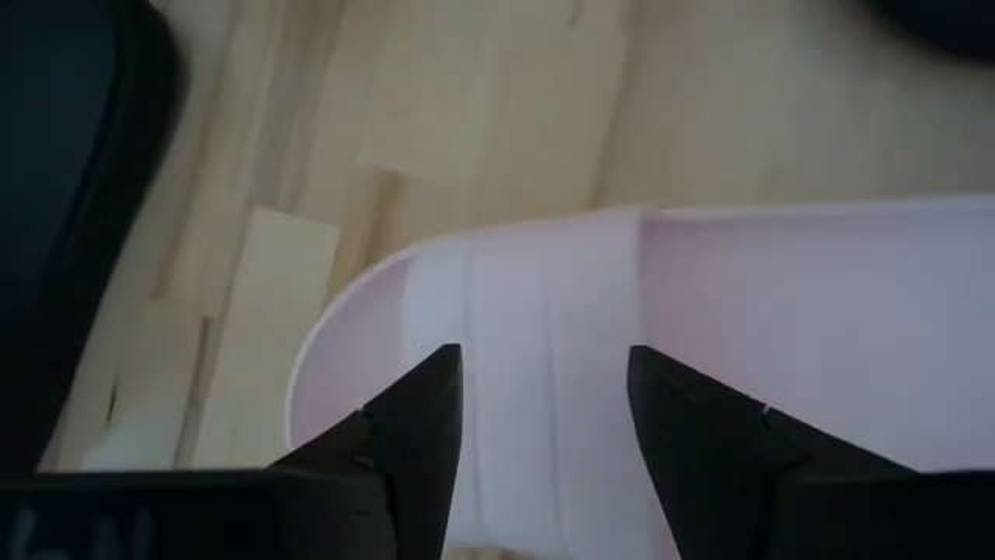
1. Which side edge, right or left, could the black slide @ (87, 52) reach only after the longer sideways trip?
right
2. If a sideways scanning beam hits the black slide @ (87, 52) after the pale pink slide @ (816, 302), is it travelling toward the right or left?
left
